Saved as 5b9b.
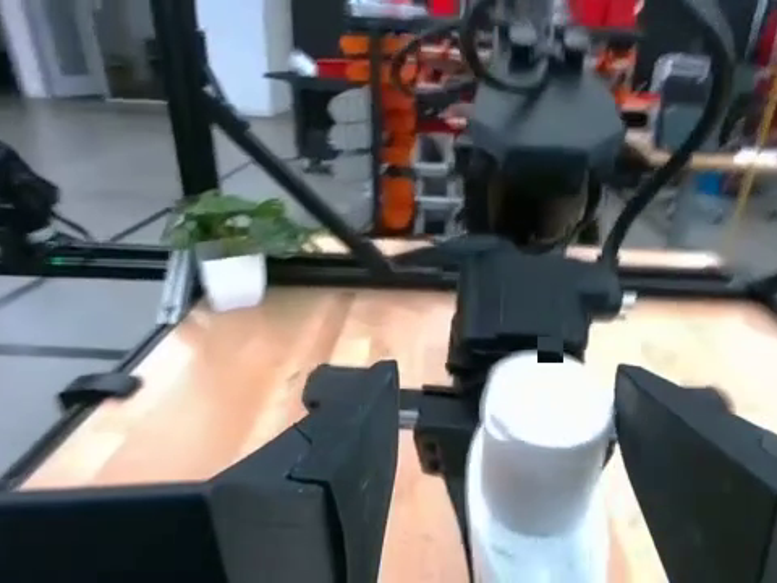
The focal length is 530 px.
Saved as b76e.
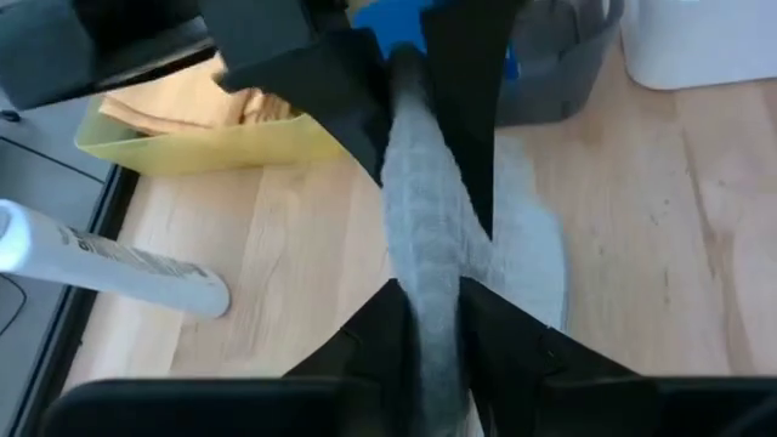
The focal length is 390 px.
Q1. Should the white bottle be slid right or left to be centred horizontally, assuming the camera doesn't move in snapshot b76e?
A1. right

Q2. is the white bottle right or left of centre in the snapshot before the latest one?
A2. right

